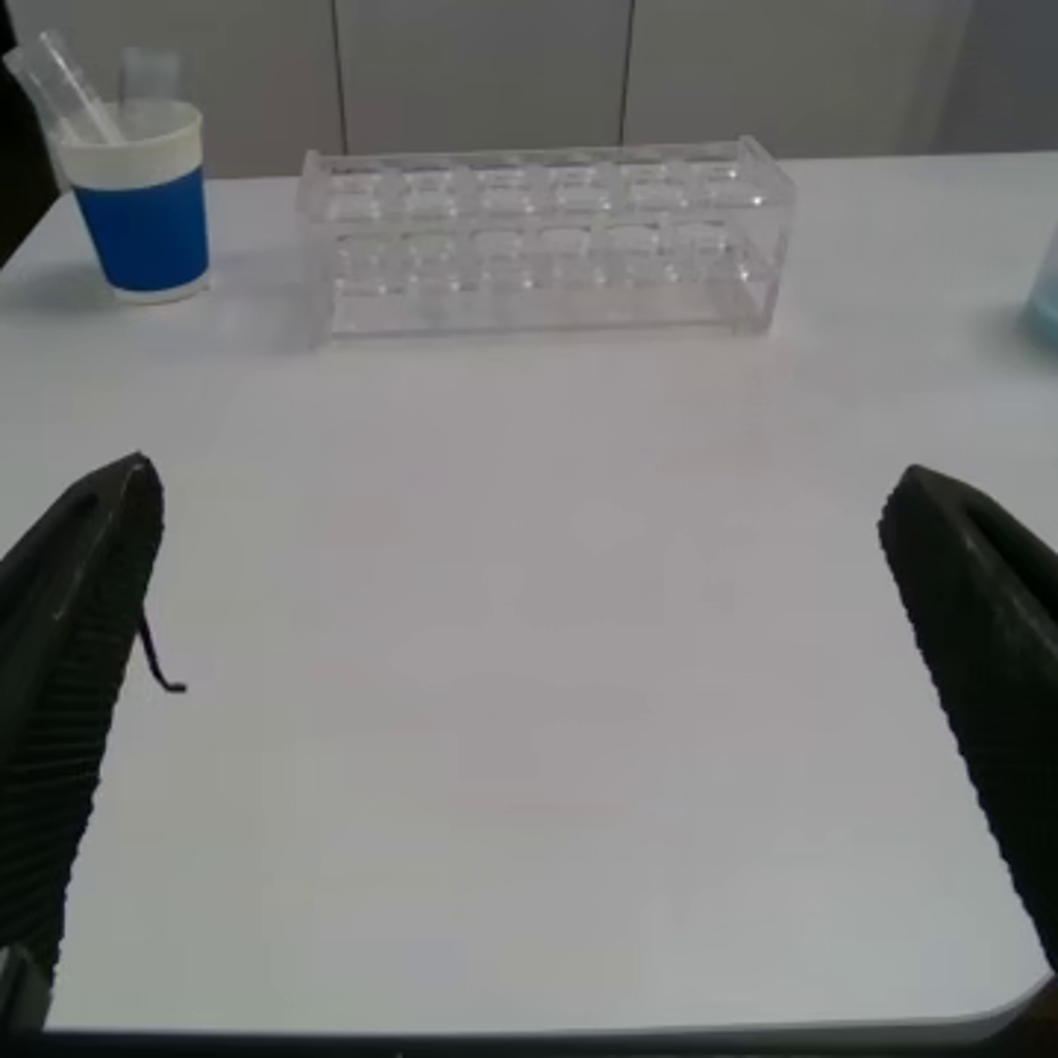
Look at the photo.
<question>Estimate the physical length of the blue-and-white cup at column 133, row 177 from the picture. Report lengths in centimeters.</question>
<answer>about 10.4 cm</answer>
<question>For my lab report, what is the width of the blue-and-white cup at column 133, row 177? Report lengths in centimeters.</question>
<answer>about 6.5 cm</answer>
<question>From this vantage point, how far off is the blue-and-white cup at column 133, row 177? Report lengths in centimeters.</question>
<answer>about 48.1 cm</answer>
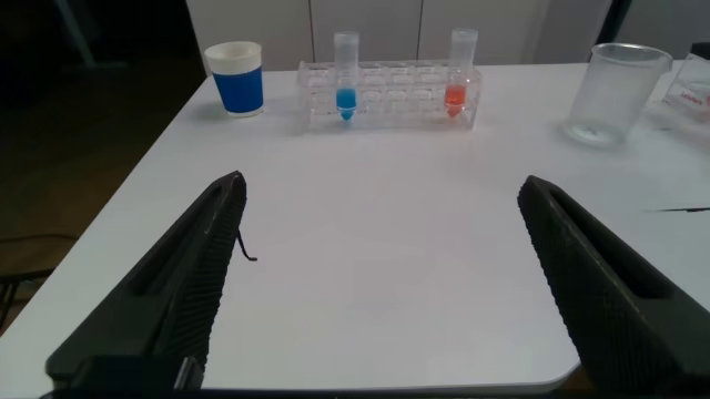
<question>Estimate the physical length of the blue-and-white paper cup at column 235, row 55 from the picture. Report lengths in centimeters.</question>
<answer>about 10.6 cm</answer>
<question>For my lab report, what is the width of the blue-and-white paper cup at column 235, row 55? Report lengths in centimeters.</question>
<answer>about 6.4 cm</answer>
<question>From this vantage point, how far off is the blue-and-white paper cup at column 235, row 55? Report lengths in centimeters.</question>
<answer>about 52.2 cm</answer>
